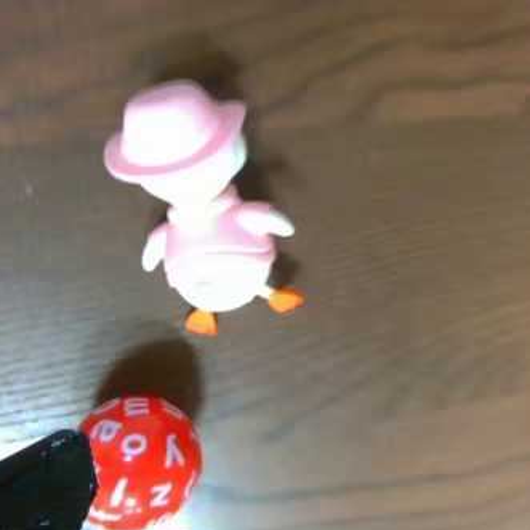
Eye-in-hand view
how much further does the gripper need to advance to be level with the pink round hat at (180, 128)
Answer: I'd say 148 millimeters.
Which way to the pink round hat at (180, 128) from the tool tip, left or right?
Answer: I'm going with left.
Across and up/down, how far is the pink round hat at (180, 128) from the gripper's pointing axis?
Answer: Move the gripper 56 millimeters to the left and 41 millimeters up.
